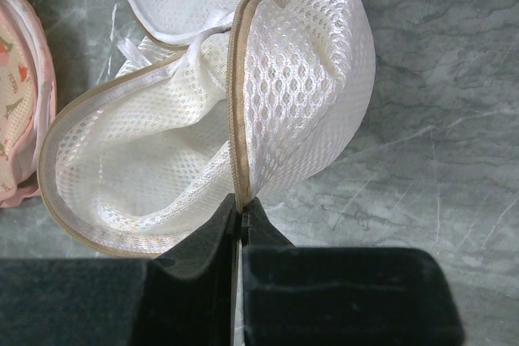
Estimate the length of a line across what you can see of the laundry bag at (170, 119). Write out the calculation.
True size ≈ 16.4 cm
Opposite edges: (56, 119), (362, 119)
Size in the image = 362 - 56 = 306 px
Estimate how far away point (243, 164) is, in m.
0.123
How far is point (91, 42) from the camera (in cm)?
28.7
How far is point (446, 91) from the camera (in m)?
0.184
